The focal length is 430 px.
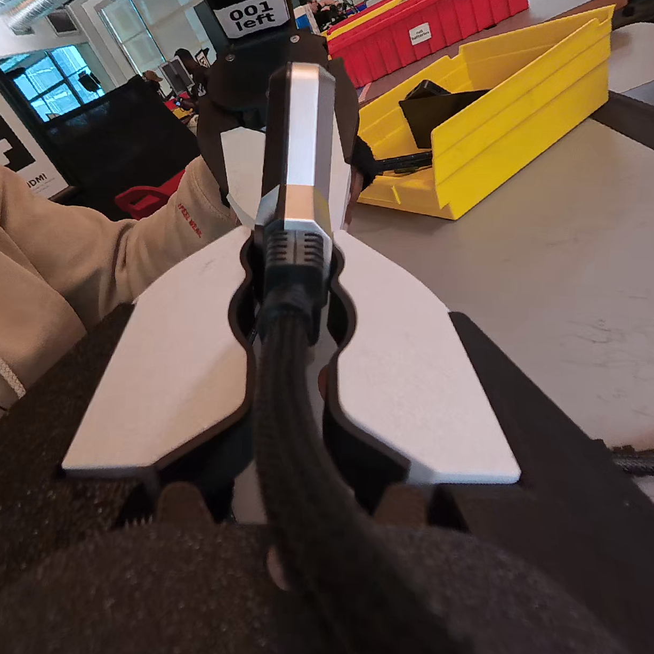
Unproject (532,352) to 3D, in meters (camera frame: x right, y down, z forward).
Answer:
(0.129, 0.012, 0.293)

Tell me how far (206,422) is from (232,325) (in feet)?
0.078

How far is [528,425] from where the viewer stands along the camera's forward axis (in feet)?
0.252

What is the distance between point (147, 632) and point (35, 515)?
0.024m

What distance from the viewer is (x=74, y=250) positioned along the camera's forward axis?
0.426m

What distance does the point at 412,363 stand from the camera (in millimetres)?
85

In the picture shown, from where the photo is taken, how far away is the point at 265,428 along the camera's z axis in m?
0.070

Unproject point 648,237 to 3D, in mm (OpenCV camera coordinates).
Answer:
(230, -69, 324)

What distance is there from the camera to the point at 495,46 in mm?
556

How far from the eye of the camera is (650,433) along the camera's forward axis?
0.233m

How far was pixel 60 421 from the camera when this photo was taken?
0.225 ft

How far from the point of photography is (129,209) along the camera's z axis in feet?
3.183

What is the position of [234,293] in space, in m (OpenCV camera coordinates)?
(-0.022, -0.008, 0.097)

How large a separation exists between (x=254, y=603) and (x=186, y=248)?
0.388 m

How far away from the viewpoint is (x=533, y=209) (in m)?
0.405
